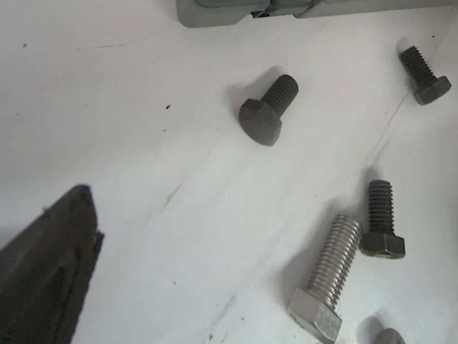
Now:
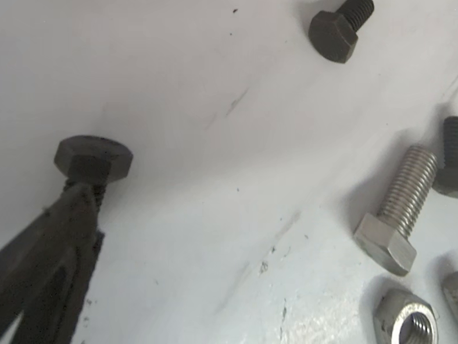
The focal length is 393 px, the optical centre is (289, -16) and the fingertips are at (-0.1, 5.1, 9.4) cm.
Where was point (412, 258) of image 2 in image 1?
[338, 327]
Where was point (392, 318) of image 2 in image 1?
out of view
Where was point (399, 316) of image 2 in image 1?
out of view
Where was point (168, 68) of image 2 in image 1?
[104, 173]
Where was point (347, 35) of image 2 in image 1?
[271, 122]
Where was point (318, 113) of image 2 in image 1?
[250, 195]
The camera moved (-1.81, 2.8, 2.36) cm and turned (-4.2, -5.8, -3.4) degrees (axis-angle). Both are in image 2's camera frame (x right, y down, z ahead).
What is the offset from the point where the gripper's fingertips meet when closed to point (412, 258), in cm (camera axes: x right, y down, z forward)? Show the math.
Same point in image 1: (338, 327)
Lens distortion: small
Corrected for the turn = (338, 327) rotated by (4.2, 5.8, 3.4) degrees = (356, 287)
Disparity in x = 356 - 412 = -56 px
Pixels from centre = 356 - 289 = 67 px
Depth = (focal length × move right - pixels from centre × move ahead) / disparity = (393 × (-1.81) - 67 × 2.36) / (-56) = (-711.33 - 158.12) / (-56) = -869.45 / (-56) = 15.5 cm
Right of the camera ≈ 4.9 cm
Down from the camera ≈ 10.2 cm
From the fingertips = (right, down, depth) - fingertips = (4.9, 10.2, 15.5) - (-0.1, 5.1, 9.4) = (5.0, 5.1, 6.1) cm
Would closing now pinch that exact spot? no
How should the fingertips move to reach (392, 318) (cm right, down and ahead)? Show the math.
Same point in image 1: out of view, so can't triangulate
Depth by eye ≈ 16.3 cm
Right of the camera ≈ 4.3 cm
Down from the camera ≈ 13.0 cm
From the fingertips = (right, down, depth) - fingertips = (4.3, 13.0, 16.3) - (-0.1, 5.1, 9.4) = (4.4, 7.9, 6.9) cm
Would closing now pinch that exact spot? no
